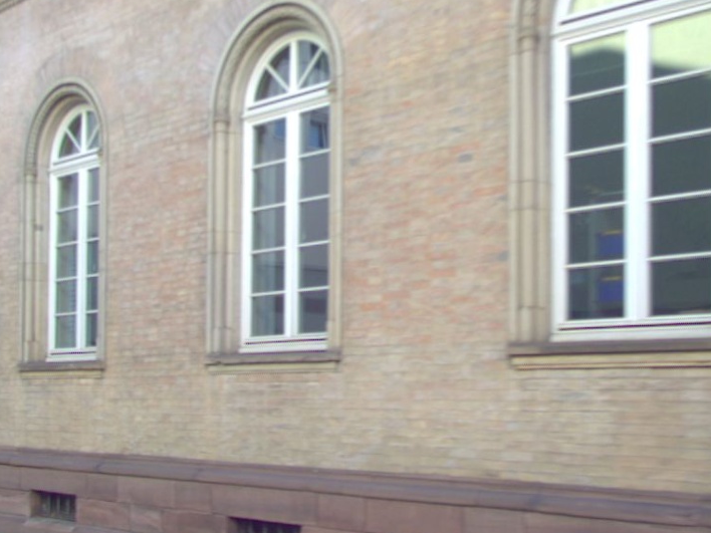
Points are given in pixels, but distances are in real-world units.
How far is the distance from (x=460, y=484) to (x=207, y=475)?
253cm

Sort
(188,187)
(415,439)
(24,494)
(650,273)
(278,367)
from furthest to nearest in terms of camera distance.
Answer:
(24,494) > (188,187) > (278,367) > (415,439) > (650,273)

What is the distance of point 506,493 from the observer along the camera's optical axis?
640 centimetres

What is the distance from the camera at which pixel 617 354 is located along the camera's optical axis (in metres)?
6.10

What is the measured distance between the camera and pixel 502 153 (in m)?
6.77

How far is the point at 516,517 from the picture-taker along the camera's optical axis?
20.6 feet

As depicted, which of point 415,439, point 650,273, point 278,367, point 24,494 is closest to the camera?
point 650,273

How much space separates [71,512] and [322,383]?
386cm

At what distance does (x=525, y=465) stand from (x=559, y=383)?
57 centimetres

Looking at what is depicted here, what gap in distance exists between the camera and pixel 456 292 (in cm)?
695

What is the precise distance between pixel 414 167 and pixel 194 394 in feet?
9.40

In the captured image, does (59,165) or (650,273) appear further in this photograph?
(59,165)

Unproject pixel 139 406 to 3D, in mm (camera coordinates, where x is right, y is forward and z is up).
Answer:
(-2000, 9130, -1249)

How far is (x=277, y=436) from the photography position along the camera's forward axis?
789 centimetres

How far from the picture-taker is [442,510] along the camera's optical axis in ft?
22.1

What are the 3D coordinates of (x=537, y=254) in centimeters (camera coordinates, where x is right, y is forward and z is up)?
(118, 657, 7)

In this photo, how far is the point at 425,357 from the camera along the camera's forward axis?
706 centimetres

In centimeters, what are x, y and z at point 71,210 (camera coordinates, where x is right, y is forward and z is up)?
(-312, 1107, 59)

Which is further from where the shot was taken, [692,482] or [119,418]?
[119,418]

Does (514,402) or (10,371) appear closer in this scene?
(514,402)

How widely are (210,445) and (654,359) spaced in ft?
13.2

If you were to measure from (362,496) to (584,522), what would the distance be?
1815 mm

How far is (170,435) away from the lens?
8776 millimetres
